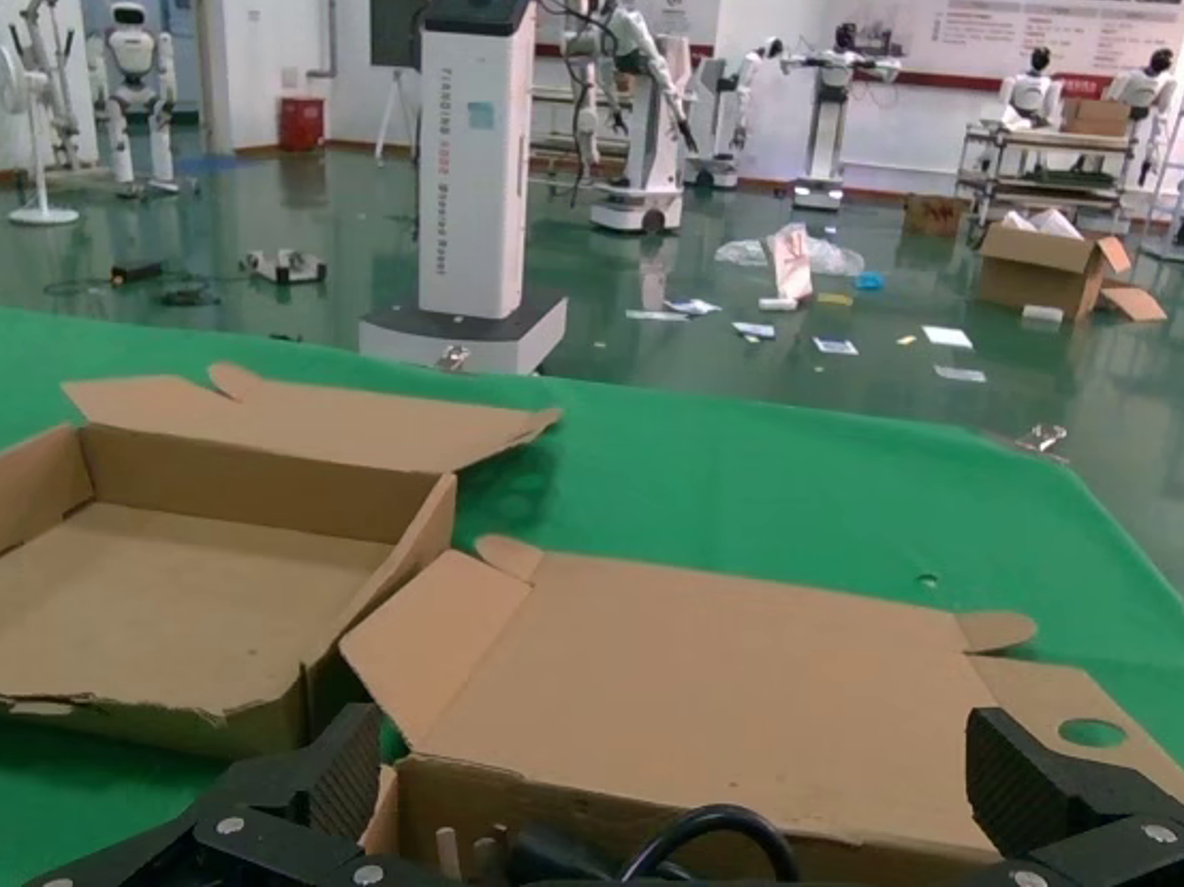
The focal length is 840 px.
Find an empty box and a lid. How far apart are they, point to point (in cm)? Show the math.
Empty box: at (159, 590), depth ≈ 44.9 cm
Lid: at (776, 674), depth ≈ 38.4 cm
Difference in the image plane ≈ 32.1 cm
Depth difference = 44.9 − 38.4 = 6.5 cm
Distance = √(difference in the image plane² + depth difference²) = √(32.1² + 6.5²) = 32.8 cm
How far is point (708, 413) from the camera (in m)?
0.749
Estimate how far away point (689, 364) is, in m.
3.177
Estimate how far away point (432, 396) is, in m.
0.742
